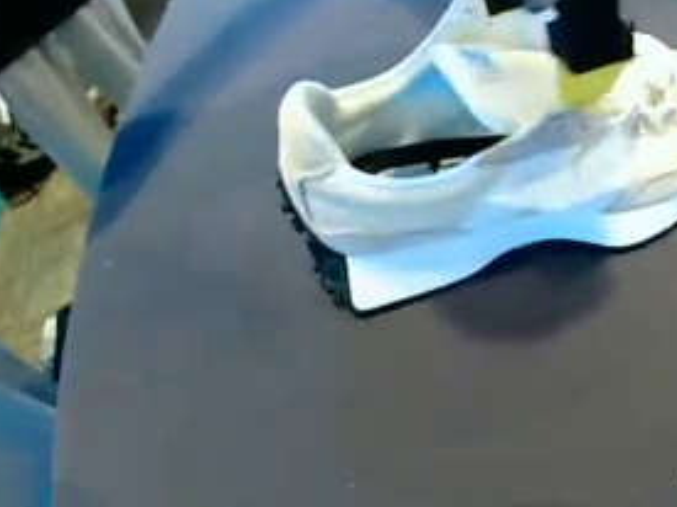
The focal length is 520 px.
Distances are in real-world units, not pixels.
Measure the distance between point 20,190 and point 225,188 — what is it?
237.8 centimetres

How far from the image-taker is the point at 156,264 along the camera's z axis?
0.386 m

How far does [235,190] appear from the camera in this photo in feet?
1.300

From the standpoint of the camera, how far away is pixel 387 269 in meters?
0.280

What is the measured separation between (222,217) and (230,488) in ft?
0.648

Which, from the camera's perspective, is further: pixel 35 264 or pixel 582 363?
pixel 35 264

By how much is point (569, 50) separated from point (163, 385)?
299mm

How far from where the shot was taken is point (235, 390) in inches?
11.86

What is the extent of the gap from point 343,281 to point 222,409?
0.106 metres

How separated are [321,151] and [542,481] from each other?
0.186 meters

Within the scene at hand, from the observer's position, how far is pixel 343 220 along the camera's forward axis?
9.74 inches

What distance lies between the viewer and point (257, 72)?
0.484 metres

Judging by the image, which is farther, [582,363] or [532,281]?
[532,281]

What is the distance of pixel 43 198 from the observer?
2110 millimetres

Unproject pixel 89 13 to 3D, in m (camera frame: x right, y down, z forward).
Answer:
(-0.620, -0.601, 1.068)

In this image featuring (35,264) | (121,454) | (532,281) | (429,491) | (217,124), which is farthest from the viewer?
(35,264)

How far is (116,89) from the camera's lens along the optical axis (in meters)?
1.255

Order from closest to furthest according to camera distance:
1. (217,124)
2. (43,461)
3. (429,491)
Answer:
(429,491), (217,124), (43,461)

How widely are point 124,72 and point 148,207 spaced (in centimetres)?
100.3

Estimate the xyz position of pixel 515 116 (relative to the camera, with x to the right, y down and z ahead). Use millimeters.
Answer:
(78, -65, 224)

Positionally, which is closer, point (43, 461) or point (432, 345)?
point (432, 345)

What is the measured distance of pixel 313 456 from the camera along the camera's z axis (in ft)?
0.859

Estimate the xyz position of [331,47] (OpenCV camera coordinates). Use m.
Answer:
(-0.013, -0.195, 0.466)
